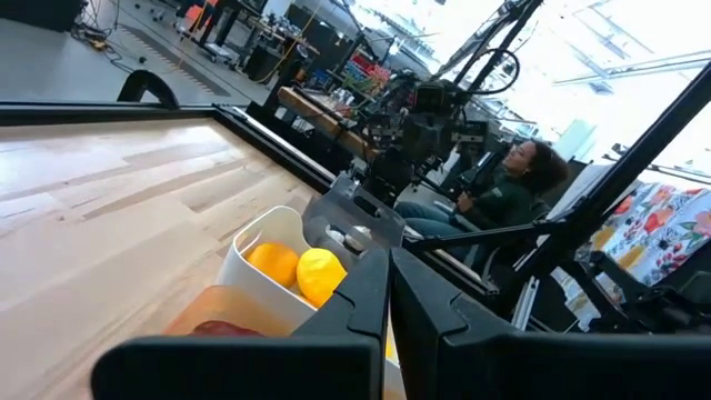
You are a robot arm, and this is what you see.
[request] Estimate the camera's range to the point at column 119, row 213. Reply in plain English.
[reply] The point at column 119, row 213 sits about 13.7 inches away.
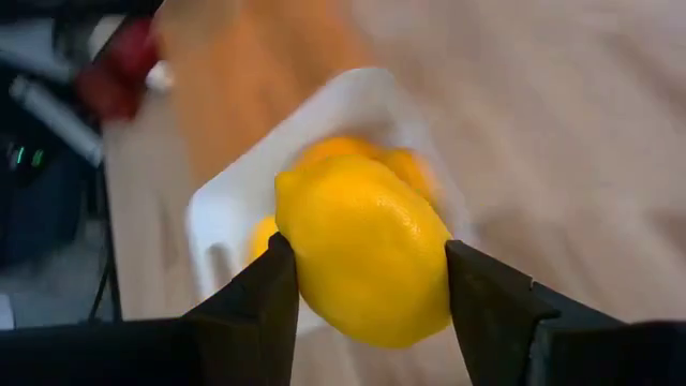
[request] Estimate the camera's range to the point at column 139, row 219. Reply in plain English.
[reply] The point at column 139, row 219 sits about 18.7 inches away.
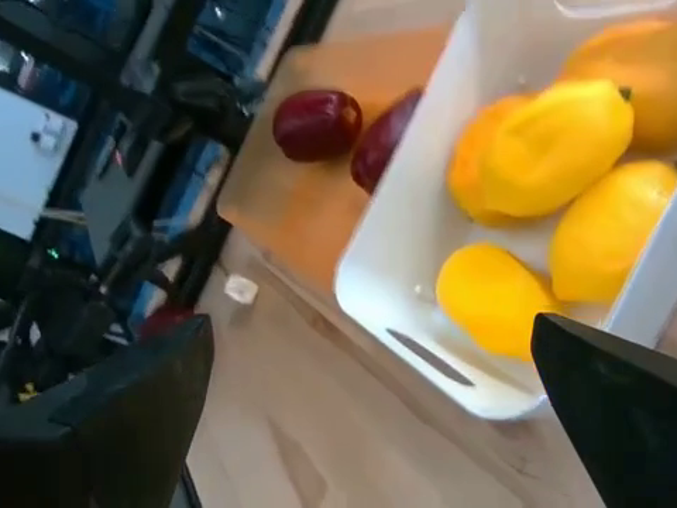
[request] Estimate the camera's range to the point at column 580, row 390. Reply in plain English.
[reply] The point at column 580, row 390 sits about 3.5 inches away.
